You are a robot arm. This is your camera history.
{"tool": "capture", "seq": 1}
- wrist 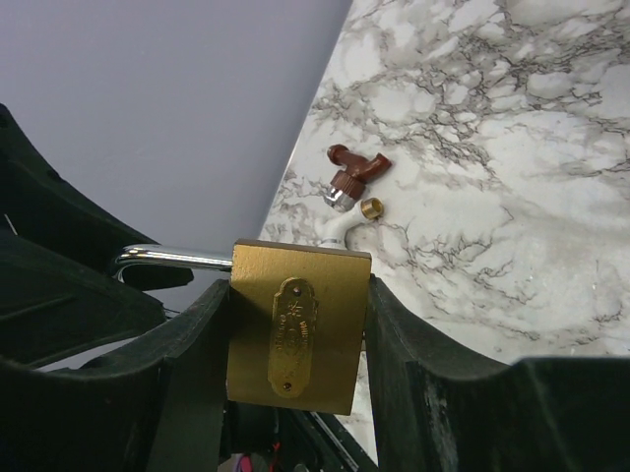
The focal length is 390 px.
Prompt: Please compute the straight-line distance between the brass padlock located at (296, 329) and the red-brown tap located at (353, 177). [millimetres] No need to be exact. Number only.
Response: 371

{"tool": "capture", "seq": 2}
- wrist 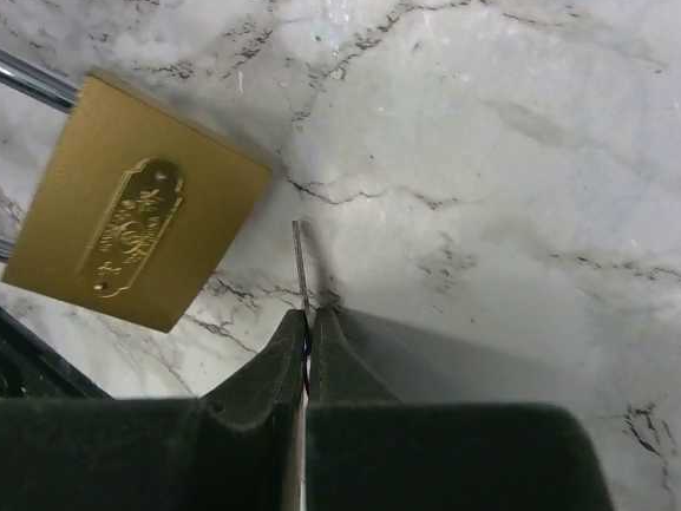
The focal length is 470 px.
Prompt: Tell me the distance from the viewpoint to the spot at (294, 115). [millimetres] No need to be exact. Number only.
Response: 141

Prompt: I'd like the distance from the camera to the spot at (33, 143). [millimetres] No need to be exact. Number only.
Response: 221

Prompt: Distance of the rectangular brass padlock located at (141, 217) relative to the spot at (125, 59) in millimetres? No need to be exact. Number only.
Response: 84

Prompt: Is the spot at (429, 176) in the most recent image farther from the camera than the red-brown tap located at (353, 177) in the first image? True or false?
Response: false

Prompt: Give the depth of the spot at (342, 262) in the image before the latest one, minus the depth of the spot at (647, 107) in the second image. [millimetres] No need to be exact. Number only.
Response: 40

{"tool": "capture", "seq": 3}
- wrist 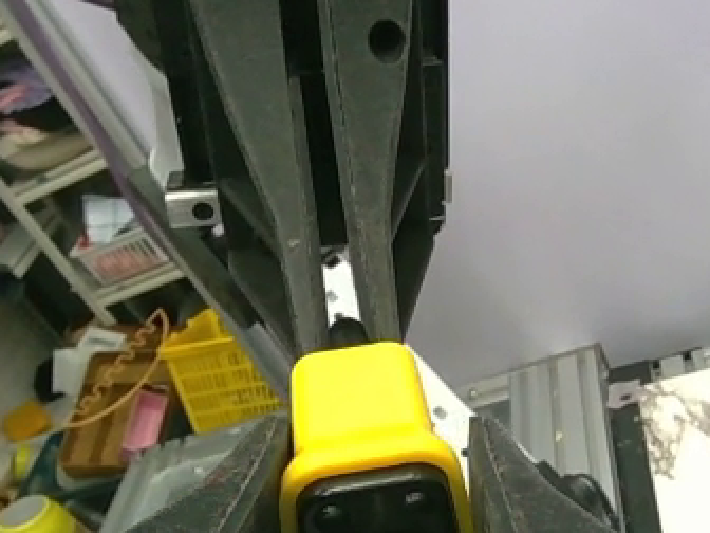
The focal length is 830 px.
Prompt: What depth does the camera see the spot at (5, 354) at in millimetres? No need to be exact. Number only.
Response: 2795

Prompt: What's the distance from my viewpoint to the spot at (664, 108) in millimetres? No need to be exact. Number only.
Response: 658

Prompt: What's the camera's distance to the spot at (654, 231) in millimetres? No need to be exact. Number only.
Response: 722

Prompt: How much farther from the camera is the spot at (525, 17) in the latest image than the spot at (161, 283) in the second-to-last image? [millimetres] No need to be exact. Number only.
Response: 497

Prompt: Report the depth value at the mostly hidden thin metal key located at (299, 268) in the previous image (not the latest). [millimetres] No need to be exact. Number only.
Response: 153

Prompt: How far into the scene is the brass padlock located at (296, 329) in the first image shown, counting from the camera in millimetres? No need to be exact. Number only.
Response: 99

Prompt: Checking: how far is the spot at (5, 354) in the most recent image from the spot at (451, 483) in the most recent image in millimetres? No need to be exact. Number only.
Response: 2924

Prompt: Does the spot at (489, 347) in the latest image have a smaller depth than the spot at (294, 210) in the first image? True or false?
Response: false

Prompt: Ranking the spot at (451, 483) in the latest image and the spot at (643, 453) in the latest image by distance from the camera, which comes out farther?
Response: spot at (643, 453) in the latest image

